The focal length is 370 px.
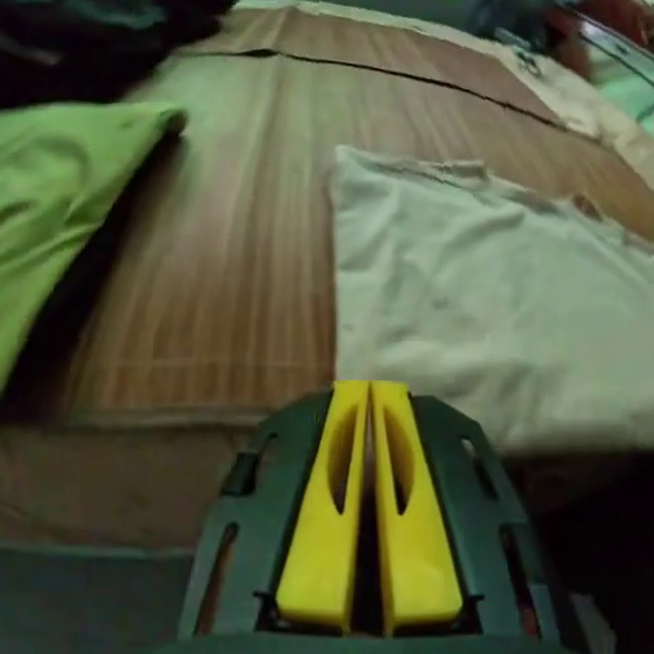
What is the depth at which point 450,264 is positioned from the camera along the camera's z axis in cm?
42.7

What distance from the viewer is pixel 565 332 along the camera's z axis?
1.268ft

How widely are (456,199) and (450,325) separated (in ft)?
0.83

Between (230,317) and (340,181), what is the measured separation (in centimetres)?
25.7

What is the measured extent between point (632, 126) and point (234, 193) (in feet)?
5.34

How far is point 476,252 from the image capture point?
1.472 feet

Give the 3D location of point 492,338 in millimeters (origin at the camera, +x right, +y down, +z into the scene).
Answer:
(175, 7, 365)

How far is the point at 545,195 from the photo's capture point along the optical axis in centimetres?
62.0

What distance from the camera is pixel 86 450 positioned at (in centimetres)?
27.4

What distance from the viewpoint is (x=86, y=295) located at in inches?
13.55

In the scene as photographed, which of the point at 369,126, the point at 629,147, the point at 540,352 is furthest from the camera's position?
the point at 629,147

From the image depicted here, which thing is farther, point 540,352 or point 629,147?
point 629,147

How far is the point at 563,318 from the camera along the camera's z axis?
402 mm

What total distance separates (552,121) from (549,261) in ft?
2.94

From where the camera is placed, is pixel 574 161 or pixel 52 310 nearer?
pixel 52 310

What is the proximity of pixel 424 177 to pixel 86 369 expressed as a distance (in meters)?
0.52

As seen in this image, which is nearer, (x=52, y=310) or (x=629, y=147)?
(x=52, y=310)

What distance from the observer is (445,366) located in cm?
33.6

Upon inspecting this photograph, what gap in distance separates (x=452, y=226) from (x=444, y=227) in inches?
0.54

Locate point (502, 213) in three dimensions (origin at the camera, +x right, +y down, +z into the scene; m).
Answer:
(0.264, -0.184, 0.519)

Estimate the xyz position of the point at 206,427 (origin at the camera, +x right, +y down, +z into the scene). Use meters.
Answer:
(-0.101, 0.080, 0.290)

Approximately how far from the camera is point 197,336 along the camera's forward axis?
33.6 centimetres

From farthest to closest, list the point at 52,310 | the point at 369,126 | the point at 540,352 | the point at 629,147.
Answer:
the point at 629,147, the point at 369,126, the point at 540,352, the point at 52,310
